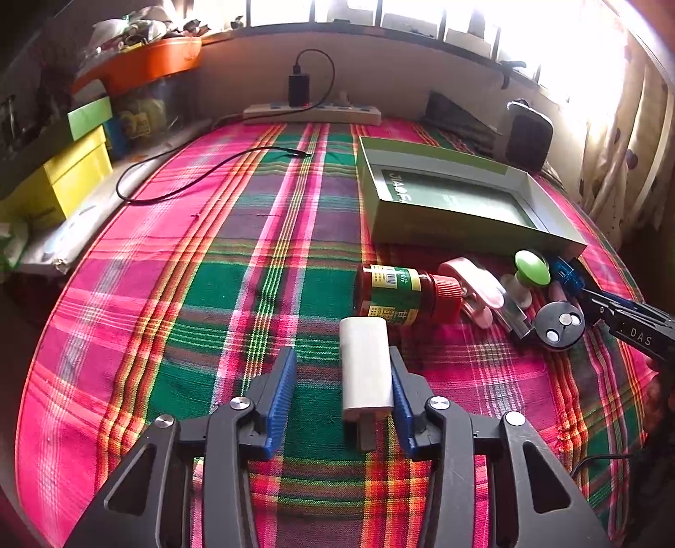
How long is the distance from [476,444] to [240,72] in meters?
0.67

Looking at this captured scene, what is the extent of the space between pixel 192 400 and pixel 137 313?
0.249 ft

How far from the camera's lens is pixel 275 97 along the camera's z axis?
17.85 inches

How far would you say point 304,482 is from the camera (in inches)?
3.53

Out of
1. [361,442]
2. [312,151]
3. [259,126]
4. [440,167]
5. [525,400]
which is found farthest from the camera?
[259,126]

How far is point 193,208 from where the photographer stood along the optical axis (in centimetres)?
21.0

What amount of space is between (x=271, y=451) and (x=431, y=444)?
4.7cm

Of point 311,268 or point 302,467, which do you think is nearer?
point 302,467

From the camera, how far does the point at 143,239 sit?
7.06 inches

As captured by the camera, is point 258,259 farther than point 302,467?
Yes

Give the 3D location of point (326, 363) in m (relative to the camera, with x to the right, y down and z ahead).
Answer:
(-0.005, 0.039, 0.129)

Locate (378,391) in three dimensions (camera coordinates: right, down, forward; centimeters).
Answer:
(1.5, 3.9, 9.1)

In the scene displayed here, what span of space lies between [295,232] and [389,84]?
48.7cm

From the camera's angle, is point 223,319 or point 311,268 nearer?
point 223,319

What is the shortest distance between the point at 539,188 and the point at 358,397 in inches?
13.53

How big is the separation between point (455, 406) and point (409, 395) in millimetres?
17

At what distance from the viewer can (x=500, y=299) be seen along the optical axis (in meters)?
0.14

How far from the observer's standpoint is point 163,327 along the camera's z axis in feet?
0.43

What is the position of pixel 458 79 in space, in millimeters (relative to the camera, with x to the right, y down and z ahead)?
(273, -466, 395)

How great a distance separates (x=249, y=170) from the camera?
259 millimetres

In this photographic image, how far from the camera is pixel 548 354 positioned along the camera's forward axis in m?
0.14

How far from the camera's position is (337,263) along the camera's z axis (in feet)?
0.57

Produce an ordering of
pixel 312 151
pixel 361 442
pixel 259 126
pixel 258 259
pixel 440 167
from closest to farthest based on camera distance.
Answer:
pixel 361 442 → pixel 258 259 → pixel 440 167 → pixel 312 151 → pixel 259 126
